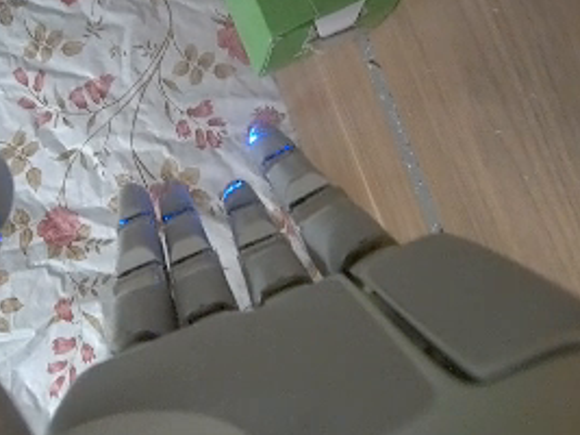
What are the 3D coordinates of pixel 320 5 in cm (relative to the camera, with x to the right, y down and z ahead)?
(1.3, -9.8, 24.6)

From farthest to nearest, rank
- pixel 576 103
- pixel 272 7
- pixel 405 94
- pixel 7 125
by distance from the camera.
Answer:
pixel 7 125 → pixel 405 94 → pixel 272 7 → pixel 576 103

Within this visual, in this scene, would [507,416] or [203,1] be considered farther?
[203,1]

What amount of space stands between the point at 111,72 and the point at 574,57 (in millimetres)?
467

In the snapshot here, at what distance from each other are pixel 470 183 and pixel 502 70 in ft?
0.232

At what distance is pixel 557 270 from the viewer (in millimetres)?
242

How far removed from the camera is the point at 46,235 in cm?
50.5

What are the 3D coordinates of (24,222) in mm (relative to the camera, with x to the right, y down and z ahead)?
(-299, 6, 503)

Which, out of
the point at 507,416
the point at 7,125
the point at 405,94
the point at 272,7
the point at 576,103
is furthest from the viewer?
the point at 7,125

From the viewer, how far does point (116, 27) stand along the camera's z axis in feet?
1.755

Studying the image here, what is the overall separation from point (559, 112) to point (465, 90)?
0.172 ft

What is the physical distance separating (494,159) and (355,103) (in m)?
0.144

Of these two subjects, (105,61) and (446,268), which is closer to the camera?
(446,268)

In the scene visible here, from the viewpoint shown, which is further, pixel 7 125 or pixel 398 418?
pixel 7 125

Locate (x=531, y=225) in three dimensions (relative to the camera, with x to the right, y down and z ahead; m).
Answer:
(0.105, 0.002, 0.245)

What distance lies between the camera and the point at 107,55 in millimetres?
529

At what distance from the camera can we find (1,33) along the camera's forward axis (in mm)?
509

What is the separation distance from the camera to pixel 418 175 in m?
0.329

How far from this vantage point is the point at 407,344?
0.068 m

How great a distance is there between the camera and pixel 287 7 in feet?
0.801

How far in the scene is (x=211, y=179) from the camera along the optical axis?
1.787 ft

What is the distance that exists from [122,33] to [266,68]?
33.5 cm
